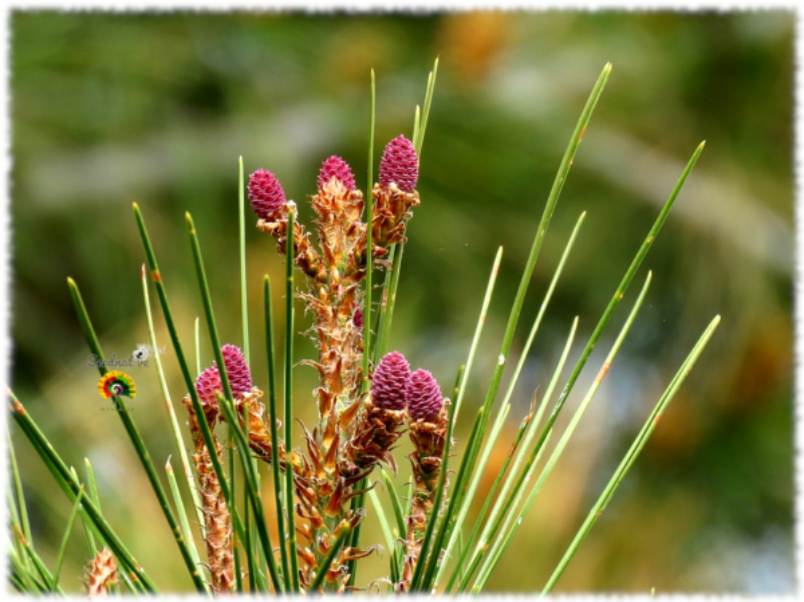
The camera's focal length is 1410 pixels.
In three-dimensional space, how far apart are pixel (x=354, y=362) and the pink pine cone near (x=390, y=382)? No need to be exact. 3 cm
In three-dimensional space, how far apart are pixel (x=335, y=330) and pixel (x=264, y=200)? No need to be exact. 3 cm
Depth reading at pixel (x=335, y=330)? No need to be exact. 32 cm
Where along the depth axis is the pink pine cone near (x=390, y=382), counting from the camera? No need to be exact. 29 cm
